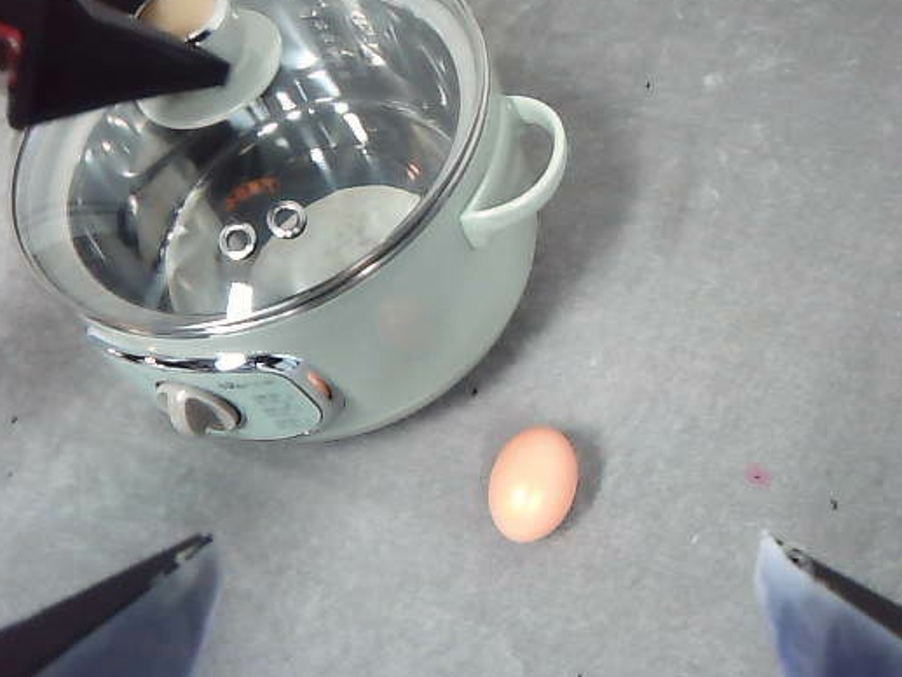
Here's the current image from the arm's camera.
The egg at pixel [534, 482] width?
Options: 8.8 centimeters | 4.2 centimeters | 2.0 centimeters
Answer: 4.2 centimeters
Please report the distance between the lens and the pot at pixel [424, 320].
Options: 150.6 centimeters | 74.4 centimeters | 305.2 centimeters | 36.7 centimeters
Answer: 36.7 centimeters
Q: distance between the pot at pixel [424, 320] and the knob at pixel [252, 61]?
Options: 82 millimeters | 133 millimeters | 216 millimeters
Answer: 133 millimeters
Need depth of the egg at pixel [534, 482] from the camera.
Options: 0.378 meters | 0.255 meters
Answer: 0.378 meters
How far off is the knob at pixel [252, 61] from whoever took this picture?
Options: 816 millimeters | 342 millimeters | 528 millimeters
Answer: 342 millimeters
